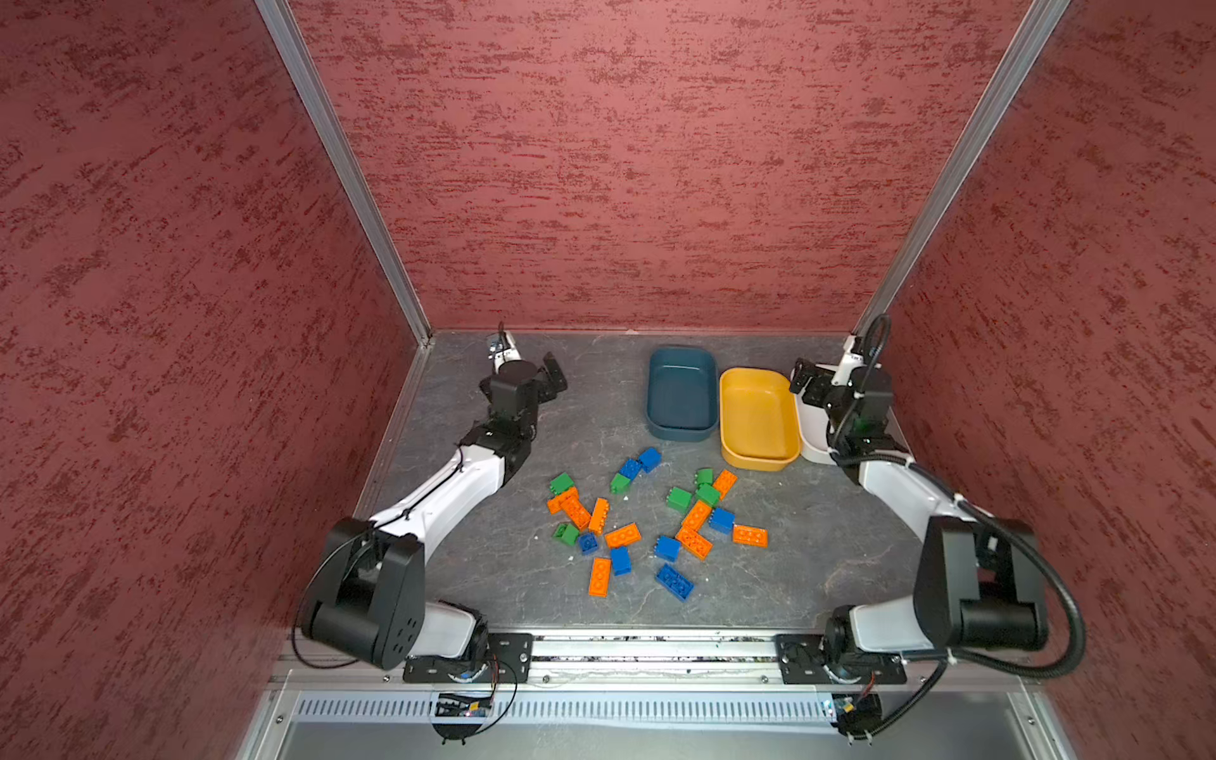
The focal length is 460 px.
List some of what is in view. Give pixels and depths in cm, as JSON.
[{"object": "orange lego", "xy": [617, 539], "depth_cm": 88.3}, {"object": "green lego", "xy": [567, 531], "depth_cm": 87.0}, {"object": "large blue lego", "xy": [667, 576], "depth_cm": 84.6}, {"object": "orange lego", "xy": [600, 572], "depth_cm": 84.3}]
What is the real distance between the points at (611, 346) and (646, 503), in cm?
44.2
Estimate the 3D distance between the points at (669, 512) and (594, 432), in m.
0.246
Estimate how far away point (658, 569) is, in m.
0.852
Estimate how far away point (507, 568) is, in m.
0.857
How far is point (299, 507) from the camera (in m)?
0.799
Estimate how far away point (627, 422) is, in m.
1.065
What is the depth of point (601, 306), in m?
1.197
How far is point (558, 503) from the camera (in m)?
0.915
